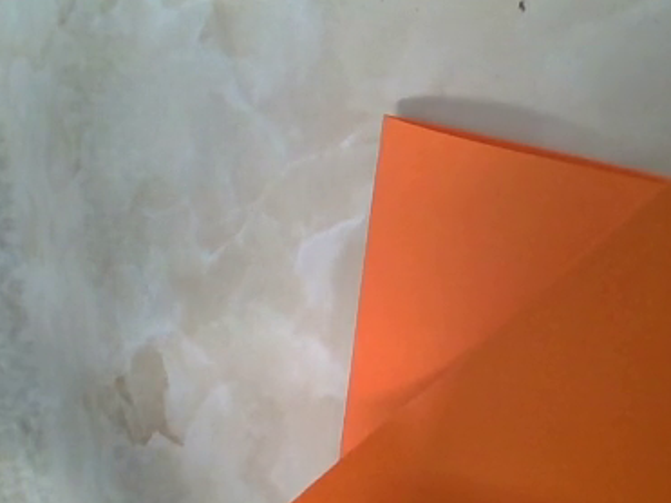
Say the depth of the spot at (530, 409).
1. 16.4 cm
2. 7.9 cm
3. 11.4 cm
2

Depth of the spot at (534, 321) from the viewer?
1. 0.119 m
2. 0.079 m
2

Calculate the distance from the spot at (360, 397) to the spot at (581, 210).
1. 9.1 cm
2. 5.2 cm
2

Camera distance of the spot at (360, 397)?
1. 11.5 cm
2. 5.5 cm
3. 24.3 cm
1

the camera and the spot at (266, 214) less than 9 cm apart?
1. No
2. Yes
1

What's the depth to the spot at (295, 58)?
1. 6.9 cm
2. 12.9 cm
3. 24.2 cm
2

